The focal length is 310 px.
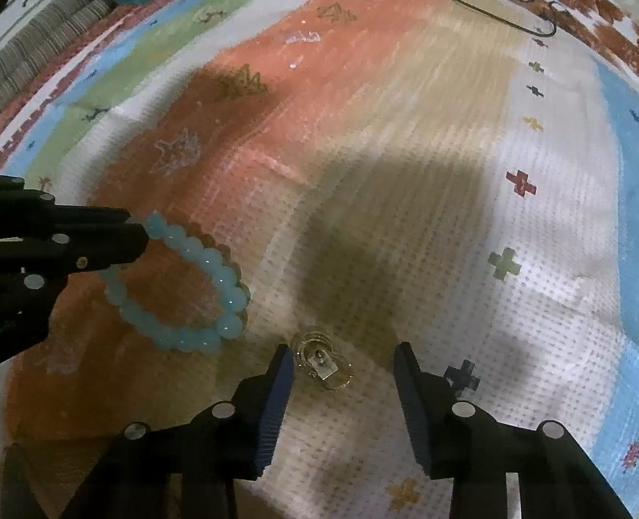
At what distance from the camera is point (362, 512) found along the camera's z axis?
9.3 centimetres

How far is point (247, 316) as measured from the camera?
128 millimetres

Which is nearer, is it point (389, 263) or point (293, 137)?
point (389, 263)

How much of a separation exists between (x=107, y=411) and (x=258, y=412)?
0.340ft

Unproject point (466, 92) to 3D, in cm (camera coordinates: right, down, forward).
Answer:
(9.6, -11.7, 17.0)

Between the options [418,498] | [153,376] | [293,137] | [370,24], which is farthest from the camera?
[370,24]

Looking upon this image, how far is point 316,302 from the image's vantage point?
0.422ft

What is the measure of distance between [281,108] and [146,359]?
0.516ft

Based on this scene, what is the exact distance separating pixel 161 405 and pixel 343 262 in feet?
0.352

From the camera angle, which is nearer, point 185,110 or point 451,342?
point 451,342

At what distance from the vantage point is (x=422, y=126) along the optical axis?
0.159m

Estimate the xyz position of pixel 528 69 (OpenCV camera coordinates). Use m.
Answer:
(0.176, -0.174, 0.183)

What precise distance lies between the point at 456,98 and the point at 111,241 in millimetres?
209

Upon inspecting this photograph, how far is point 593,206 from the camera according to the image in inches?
5.21

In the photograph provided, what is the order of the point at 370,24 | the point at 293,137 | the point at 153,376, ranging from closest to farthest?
the point at 153,376 → the point at 293,137 → the point at 370,24

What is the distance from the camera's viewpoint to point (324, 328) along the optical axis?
12.4 centimetres

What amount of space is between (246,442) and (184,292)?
0.086 meters

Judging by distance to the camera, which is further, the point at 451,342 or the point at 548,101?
the point at 548,101

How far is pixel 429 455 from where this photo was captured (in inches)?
2.37

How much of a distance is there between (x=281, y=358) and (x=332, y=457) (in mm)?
48

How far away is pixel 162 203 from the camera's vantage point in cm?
15.2

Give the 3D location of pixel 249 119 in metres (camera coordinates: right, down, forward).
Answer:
(-0.044, -0.085, 0.170)

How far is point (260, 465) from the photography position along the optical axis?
64 mm
